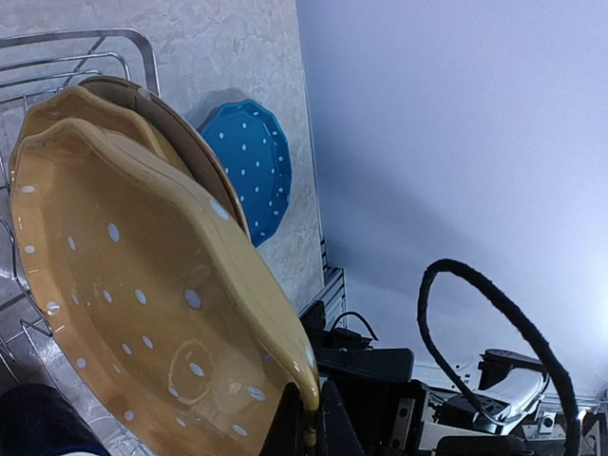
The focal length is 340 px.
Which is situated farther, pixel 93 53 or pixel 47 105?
pixel 93 53

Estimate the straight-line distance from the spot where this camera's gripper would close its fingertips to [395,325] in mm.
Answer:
717

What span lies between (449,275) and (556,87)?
0.421m

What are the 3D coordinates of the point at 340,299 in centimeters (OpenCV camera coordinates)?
(8.4, 16.8, 78.0)

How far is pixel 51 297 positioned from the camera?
167 mm

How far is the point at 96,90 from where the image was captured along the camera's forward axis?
142 mm

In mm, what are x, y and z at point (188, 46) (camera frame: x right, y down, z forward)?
(-136, -214, 338)

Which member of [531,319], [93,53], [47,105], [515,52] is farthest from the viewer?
[531,319]

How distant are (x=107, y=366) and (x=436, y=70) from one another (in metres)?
0.610

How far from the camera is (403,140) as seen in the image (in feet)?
1.941

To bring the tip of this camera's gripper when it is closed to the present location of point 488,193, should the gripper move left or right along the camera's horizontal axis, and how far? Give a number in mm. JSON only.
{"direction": "right", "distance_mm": 333}

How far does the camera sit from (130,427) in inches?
6.32

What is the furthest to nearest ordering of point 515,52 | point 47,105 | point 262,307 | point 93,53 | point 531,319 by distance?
point 531,319 > point 515,52 > point 93,53 > point 47,105 > point 262,307

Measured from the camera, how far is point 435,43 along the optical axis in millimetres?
494

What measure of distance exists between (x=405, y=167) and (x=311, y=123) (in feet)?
0.688

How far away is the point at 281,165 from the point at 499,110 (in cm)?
38.4

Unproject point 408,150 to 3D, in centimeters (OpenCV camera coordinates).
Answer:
(19.2, -14.6, 59.5)

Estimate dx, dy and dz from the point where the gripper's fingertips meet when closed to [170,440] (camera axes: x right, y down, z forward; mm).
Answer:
(-78, 71, 61)

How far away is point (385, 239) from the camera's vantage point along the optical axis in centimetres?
68.6

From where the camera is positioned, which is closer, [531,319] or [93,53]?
[93,53]

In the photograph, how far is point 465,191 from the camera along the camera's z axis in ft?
1.865

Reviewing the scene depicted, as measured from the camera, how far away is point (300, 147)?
57.3 centimetres

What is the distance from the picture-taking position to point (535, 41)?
40.5 centimetres

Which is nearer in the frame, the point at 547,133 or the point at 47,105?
the point at 47,105

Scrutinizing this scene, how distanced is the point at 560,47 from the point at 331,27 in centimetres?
42.7

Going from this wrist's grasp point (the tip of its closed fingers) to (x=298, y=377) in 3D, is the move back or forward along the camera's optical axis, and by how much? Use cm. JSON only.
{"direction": "back", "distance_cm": 2.0}

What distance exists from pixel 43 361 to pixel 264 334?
11.44 inches
